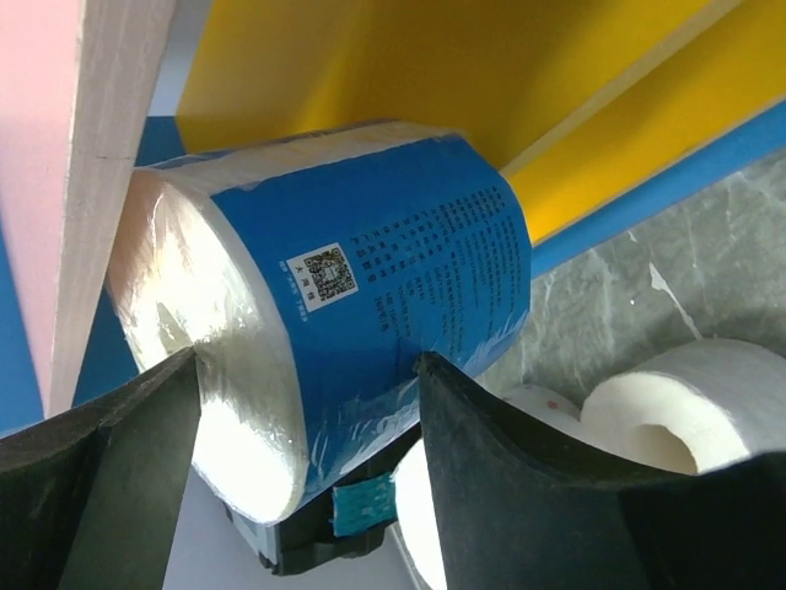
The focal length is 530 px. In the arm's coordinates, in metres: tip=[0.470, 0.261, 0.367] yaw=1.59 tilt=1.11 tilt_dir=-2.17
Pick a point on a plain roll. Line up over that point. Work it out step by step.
Plain roll: pixel (715, 405)
Where the gripper would land: (308, 359)
Gap right in the picture ≈ 0.010 m
Gap up in the picture ≈ -0.086 m
Picture right, in the arm's axes = (cos(yaw), sin(yaw)) = (cos(1.59), sin(1.59)) = (-0.019, 1.000)
Picture up, in the arm's axes = (-sin(yaw), cos(yaw)) = (-1.000, -0.019)
Move = gap right * picture right + gap up * picture up = 0.010 * (-0.019, 1.000) + (-0.086) * (-1.000, -0.019) = (0.086, 0.012) m
Goal = tip + move = (0.470, 0.261) + (0.086, 0.012) = (0.556, 0.273) m
Length of the move = sqrt(0.086^2 + 0.012^2) = 0.087 m
Lined up already (within 0.02 m)? 0.087 >= 0.02, so no
